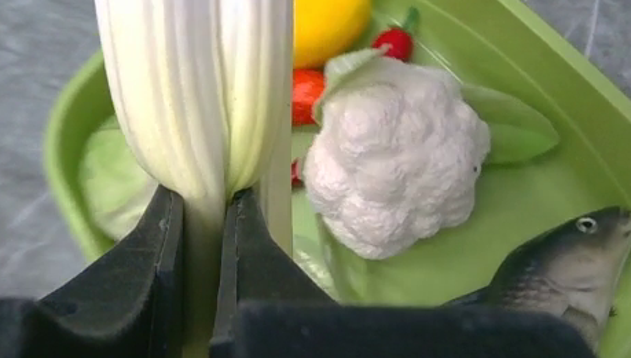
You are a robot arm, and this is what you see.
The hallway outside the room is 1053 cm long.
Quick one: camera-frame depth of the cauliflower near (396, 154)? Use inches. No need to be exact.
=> 12
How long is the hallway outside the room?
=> 1053 cm
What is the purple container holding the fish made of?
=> It's green, not purple; it looks like plastic
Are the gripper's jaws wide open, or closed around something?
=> Closed around something
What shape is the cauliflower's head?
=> It is roughly round with a bumpy surface.
